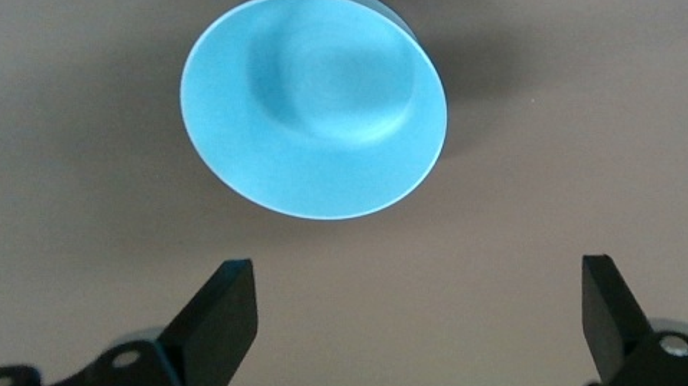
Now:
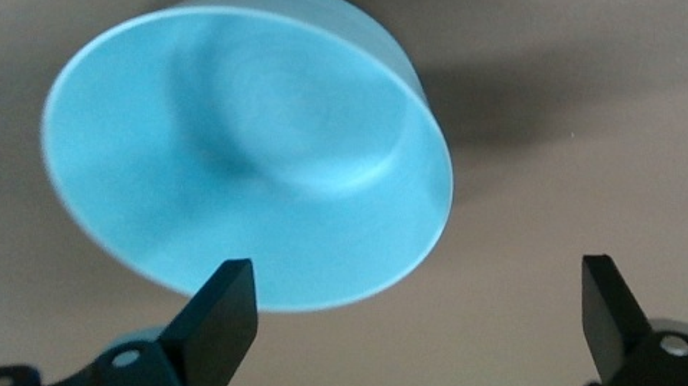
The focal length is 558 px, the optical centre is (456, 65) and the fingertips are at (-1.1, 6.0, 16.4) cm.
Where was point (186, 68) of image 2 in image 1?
[262, 47]
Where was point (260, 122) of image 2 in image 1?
[311, 90]
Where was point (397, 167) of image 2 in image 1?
[408, 120]
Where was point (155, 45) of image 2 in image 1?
[245, 27]
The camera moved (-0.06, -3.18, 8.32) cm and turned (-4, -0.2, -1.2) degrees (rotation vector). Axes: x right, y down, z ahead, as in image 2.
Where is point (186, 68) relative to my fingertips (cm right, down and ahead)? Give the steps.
In image 1: (262, 47)
Lens distortion: small
With the camera's turn undone = (262, 47) rotated by (4, 0.2, 1.2) degrees = (264, 4)
Shift in x = 264 - 186 = 78 px
Pixels from centre = 264 - 456 = -192 px
Depth = (focal length * move right - pixels from centre * move ahead) / shift = (558 * (-0.06) - (-192) * 8.32) / 78 = (-33.48 - (-1597.44)) / 78 = 1563.96 / 78 = 20.1 cm
Right of the camera = (x - centre x) * depth / focal length = (186 - 456) * 20.1 / 558 = -9.7 cm
Down from the camera = (y - centre y) * depth / focal length = (68 - 65) * 20.1 / 558 = 0.1 cm
From the fingertips = (right, down, depth) - fingertips = (-9.7, 0.1, 20.1) - (-1.1, 6.0, 16.4) = (-8.6, -5.9, 3.7) cm
Would the fingertips close on that exact spot? no
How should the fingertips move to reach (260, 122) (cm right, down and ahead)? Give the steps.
In image 1: (311, 90)
Lens distortion: small
With the camera's turn undone = (311, 90) rotated by (4, 0.2, 1.2) degrees = (313, 48)
Shift in y = 48 - 122 = -74 px
Pixels from centre = 48 - 65 = -17 px
Depth = (focal length * move down - pixels from centre * move ahead) / shift = (558 * (-3.18) - (-17) * 8.32) / (-74) = (-1774.44 - (-141.44)) / (-74) = -1633 / (-74) = 22.1 cm
Right of the camera = (x - centre x) * depth / focal length = (260 - 456) * 22.1 / 558 = -7.8 cm
Down from the camera = (y - centre y) * depth / focal length = (122 - 65) * 22.1 / 558 = 2.3 cm
From the fingertips = (right, down, depth) - fingertips = (-7.8, 2.3, 22.1) - (-1.1, 6.0, 16.4) = (-6.7, -3.7, 5.7) cm
Would the fingertips close on that exact spot? no
